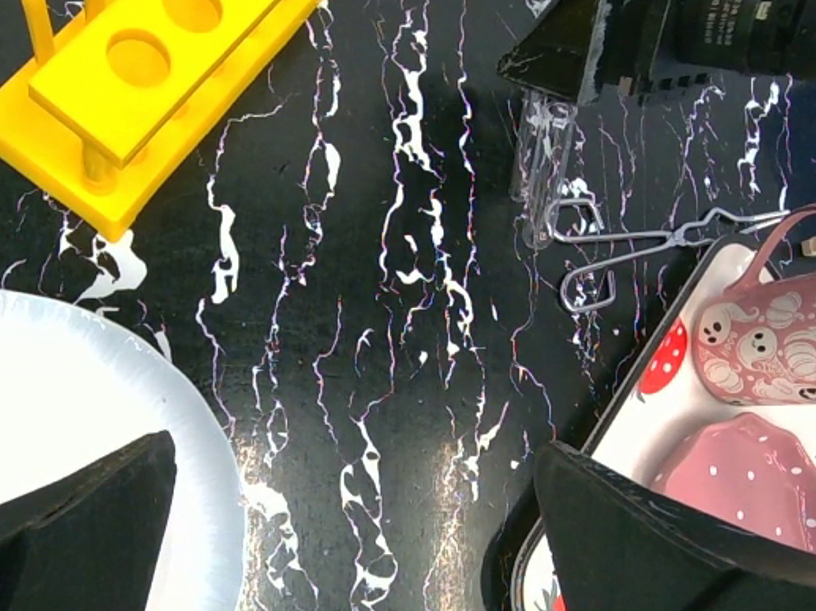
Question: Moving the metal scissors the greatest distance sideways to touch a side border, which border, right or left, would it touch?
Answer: Left.

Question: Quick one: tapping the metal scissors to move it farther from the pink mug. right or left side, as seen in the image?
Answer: Right.

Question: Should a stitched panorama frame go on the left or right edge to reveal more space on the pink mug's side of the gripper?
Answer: Right.

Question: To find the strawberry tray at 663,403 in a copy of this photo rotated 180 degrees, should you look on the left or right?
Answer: Left.

